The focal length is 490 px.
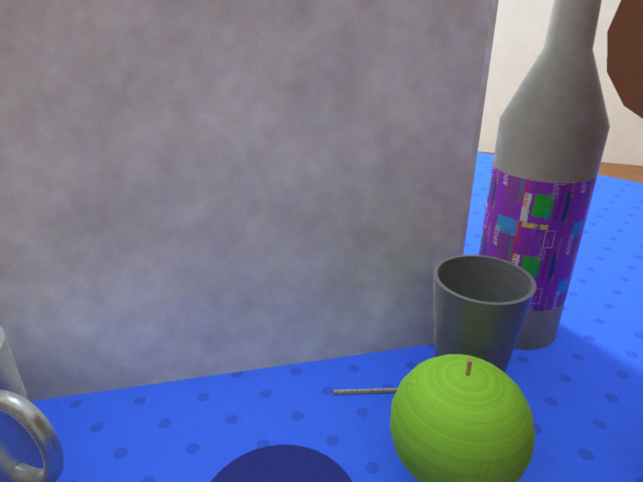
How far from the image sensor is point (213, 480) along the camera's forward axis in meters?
0.298

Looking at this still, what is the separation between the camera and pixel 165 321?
0.358 metres

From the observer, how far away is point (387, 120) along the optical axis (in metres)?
0.326

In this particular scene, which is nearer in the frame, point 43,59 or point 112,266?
point 43,59

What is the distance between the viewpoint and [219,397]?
1.203ft

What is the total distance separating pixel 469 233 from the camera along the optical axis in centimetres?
62.2

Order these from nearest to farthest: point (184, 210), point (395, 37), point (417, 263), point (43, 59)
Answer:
point (43, 59) → point (395, 37) → point (184, 210) → point (417, 263)

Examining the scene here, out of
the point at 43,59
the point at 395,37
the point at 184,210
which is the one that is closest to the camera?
the point at 43,59

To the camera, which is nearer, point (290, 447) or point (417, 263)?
point (290, 447)

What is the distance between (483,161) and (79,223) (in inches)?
29.68

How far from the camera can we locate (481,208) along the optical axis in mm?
697

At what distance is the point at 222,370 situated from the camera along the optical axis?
1.273ft

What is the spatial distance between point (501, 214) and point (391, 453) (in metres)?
0.197

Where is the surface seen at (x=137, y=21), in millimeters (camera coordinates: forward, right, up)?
(271, -103, 123)

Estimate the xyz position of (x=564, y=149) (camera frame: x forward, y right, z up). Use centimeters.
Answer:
(33.7, 16.9, 6.4)

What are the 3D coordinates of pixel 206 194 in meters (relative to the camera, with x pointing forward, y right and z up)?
(0.322, -0.077, 0.031)

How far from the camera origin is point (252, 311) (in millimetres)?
370

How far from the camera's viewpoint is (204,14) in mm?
276

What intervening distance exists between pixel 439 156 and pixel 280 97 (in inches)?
4.75

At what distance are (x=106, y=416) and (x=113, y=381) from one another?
0.029 m

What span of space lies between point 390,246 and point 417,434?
146 millimetres

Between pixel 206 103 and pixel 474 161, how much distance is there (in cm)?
19.4
